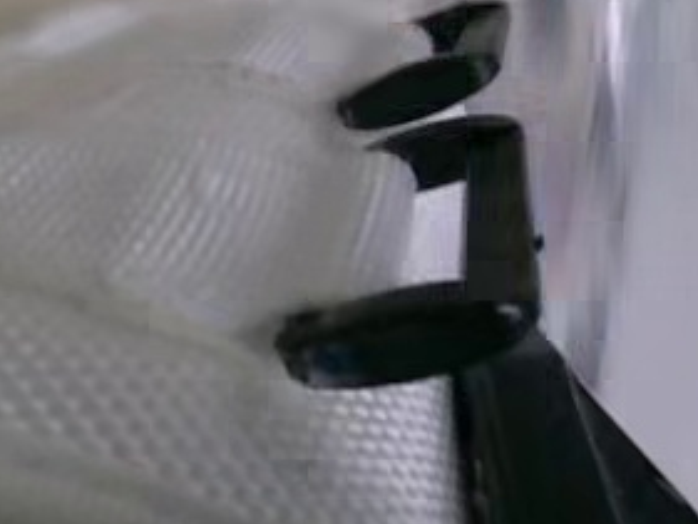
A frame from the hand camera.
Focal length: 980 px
[INFO] camera depth of the surface at (657, 510): 6.5 centimeters
[INFO] the surface at (393, 512) depth (from camera): 6.0 centimeters
[INFO] depth reading for the surface at (545, 435): 6.5 centimeters
[INFO] the surface at (614, 445) distance from lens: 6.8 centimeters
[INFO] measured depth of the surface at (177, 371): 6.3 centimeters
[INFO] depth to the surface at (515, 497): 6.1 centimeters
